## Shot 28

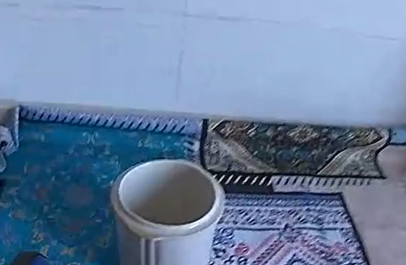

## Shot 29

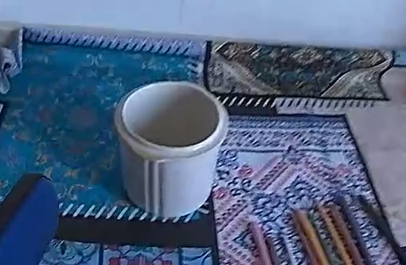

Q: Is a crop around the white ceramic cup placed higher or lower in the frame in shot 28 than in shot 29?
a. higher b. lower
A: b
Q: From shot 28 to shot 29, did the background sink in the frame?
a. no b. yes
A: a
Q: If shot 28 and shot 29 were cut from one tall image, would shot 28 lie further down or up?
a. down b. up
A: b
